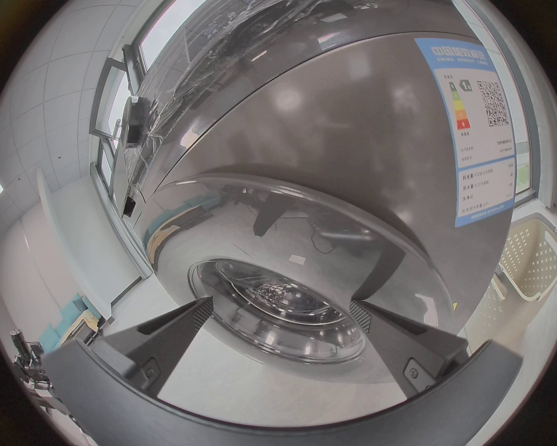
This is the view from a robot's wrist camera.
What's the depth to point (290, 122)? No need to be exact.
Around 6 centimeters
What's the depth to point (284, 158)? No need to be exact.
Around 7 centimeters
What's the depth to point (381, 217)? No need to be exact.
Around 7 centimeters
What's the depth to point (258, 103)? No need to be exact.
Around 6 centimeters
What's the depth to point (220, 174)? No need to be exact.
Around 9 centimeters
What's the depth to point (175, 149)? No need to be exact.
Around 9 centimeters
